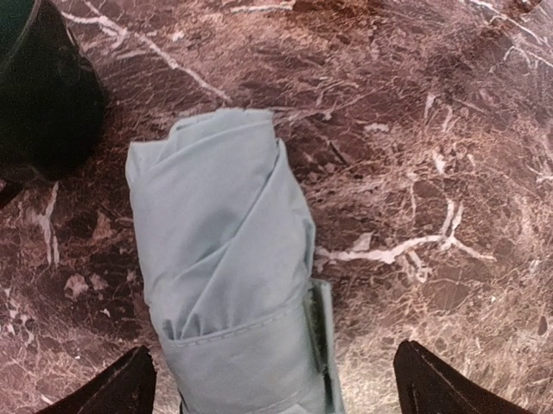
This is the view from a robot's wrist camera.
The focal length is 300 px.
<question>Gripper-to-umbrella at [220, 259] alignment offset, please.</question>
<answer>Left: 1.6 cm / up: 4.2 cm</answer>
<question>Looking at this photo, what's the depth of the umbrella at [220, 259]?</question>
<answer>About 7.9 cm</answer>
